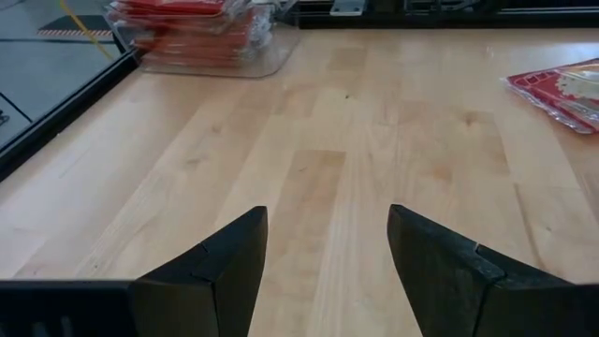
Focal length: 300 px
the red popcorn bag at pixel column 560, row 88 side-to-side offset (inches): 9.7 to the right
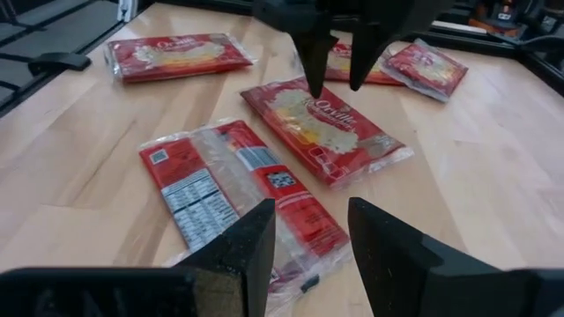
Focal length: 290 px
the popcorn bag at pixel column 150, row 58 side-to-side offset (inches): 6.8 to the left
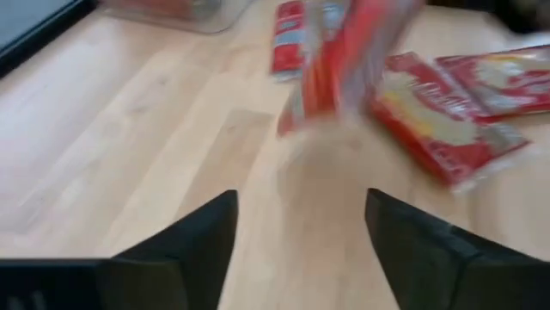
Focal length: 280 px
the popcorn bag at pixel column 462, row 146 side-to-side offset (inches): 6.0 to the right
